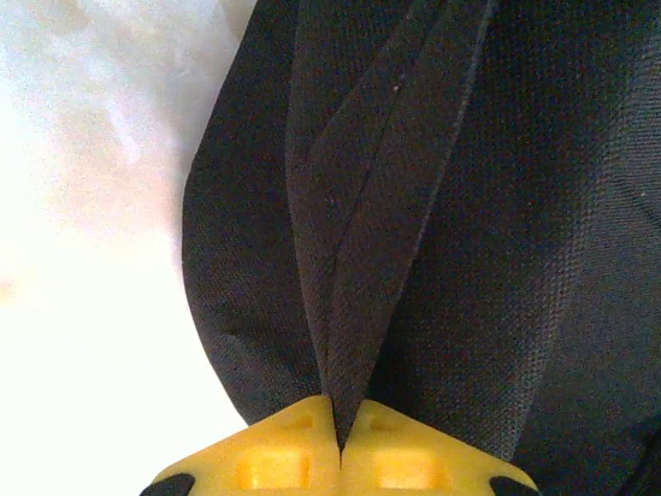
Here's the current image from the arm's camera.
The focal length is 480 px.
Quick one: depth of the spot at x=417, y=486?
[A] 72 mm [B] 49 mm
[A]
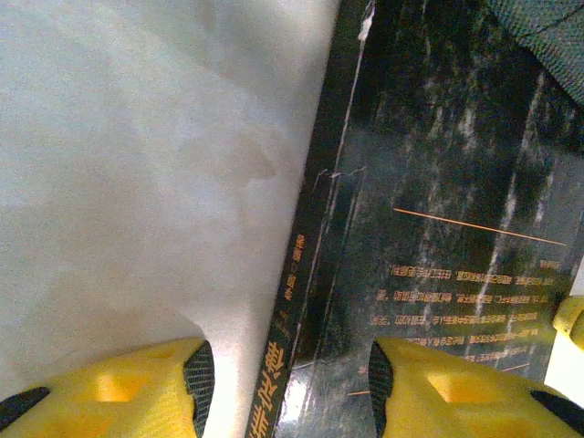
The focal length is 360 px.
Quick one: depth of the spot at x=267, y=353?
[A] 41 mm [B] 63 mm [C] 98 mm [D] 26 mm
[C]
